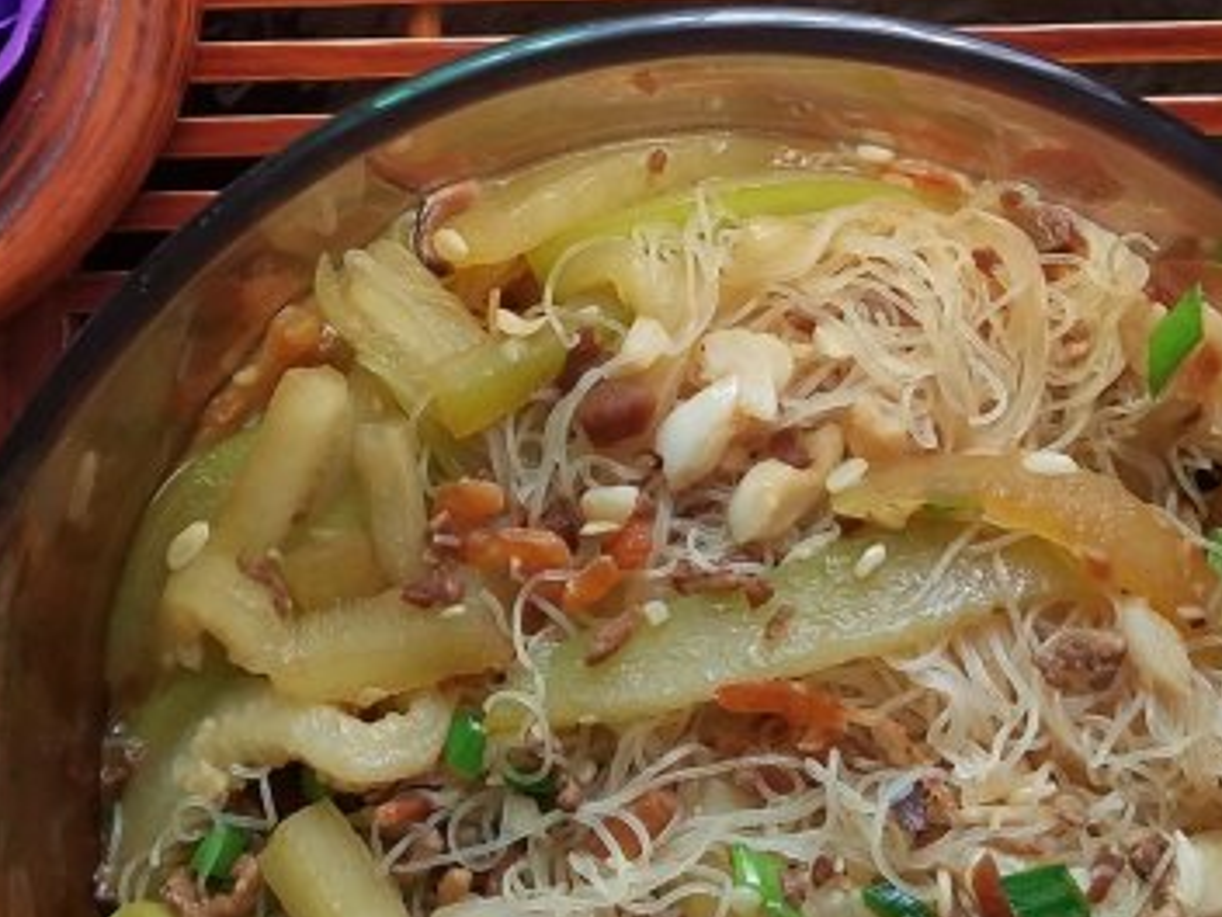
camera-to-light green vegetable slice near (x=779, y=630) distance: 17.2 in
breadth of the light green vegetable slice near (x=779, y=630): 0.5 in
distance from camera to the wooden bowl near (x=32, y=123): 18.9 in
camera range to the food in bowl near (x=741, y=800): 17.1 in
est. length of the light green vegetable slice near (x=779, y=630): 2.2 in
